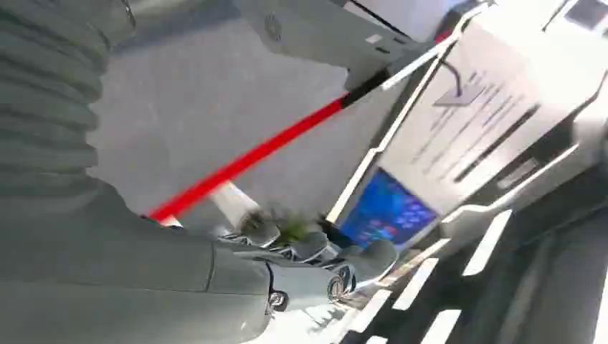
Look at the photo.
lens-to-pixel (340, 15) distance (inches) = 41.8
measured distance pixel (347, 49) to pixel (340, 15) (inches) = 7.3
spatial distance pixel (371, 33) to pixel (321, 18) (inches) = 6.9
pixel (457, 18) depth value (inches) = 162.8
